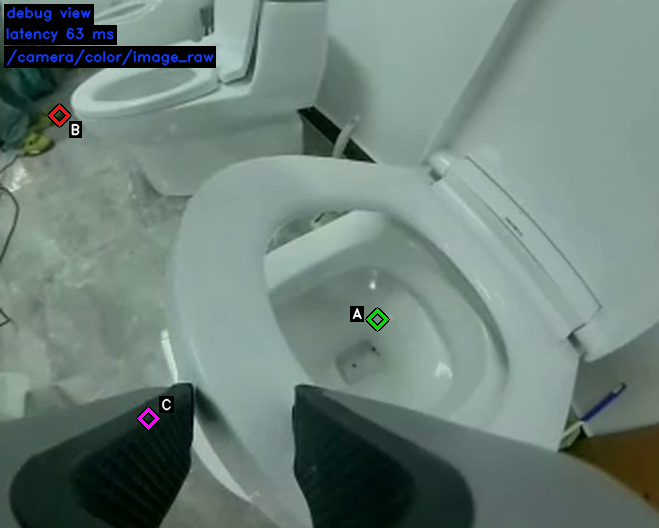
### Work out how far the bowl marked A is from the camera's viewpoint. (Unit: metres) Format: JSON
{"answer_m": 0.607}

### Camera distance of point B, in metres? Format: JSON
{"answer_m": 1.096}

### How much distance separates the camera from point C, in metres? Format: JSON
{"answer_m": 0.073}

